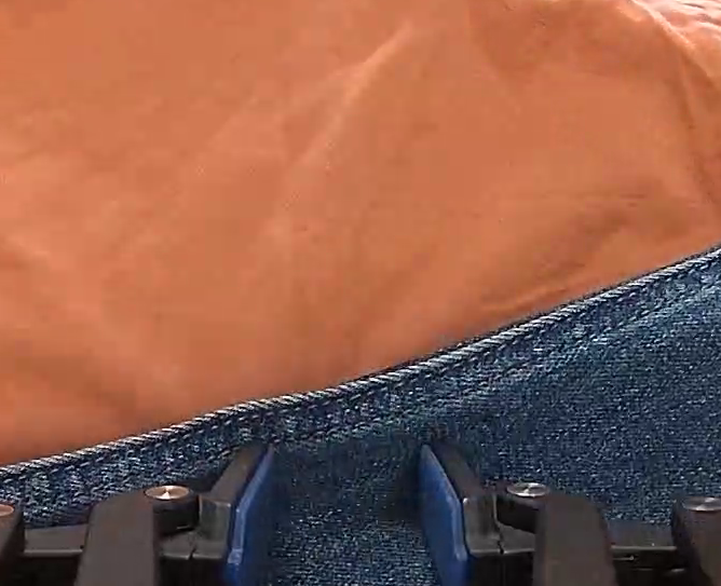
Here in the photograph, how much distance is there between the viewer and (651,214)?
17.5cm

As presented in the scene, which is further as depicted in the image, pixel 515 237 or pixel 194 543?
pixel 515 237

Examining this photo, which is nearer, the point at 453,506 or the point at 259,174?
the point at 453,506

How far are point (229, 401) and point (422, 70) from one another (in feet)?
0.290

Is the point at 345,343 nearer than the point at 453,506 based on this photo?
No

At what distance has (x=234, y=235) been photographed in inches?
6.39

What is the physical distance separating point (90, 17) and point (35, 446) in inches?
4.07

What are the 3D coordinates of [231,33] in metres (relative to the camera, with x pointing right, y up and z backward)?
(-0.030, 0.061, -0.181)

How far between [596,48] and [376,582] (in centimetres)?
13.7

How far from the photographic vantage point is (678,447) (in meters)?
0.141

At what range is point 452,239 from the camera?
0.167 metres

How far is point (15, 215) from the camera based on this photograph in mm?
157

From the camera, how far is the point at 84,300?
152 millimetres

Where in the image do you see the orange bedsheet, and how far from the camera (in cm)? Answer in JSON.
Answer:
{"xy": [181, 30], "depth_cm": 18.1}

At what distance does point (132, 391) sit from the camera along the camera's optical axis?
14.7 cm

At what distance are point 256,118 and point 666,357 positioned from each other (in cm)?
10.0

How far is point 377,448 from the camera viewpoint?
136mm

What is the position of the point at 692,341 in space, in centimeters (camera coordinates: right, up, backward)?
(6.4, -1.0, -14.7)
